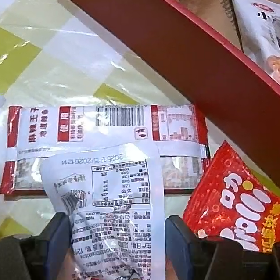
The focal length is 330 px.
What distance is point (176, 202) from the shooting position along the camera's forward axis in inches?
7.84

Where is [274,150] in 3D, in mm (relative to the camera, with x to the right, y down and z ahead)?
(81, 6, 186)

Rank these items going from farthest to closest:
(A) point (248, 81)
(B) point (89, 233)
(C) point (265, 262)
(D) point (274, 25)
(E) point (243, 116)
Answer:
(D) point (274, 25)
(E) point (243, 116)
(A) point (248, 81)
(B) point (89, 233)
(C) point (265, 262)

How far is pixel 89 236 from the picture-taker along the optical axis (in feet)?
0.447

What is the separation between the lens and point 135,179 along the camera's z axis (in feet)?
0.478

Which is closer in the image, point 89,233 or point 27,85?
point 89,233

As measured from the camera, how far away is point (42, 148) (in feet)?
0.643

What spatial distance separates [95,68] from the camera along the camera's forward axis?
22.8 centimetres

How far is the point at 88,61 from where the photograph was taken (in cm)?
23.0

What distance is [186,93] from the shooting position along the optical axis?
221 mm

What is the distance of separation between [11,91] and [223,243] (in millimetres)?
181

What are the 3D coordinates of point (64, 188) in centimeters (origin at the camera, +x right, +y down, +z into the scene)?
(-3.4, 2.2, 14.6)

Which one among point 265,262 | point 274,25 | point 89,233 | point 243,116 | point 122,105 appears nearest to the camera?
point 265,262

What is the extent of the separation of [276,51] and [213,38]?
7.9 centimetres

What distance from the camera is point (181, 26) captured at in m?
0.176

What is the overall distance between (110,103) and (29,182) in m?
0.075

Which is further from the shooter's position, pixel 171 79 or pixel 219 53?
pixel 171 79

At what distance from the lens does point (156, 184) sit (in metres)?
0.146

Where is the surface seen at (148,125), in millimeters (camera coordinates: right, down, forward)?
(6, -9, 207)

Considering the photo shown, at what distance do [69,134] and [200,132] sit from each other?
0.085 metres

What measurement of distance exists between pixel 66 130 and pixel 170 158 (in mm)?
67

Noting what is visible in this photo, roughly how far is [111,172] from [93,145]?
0.183ft

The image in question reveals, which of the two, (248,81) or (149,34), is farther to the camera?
(149,34)
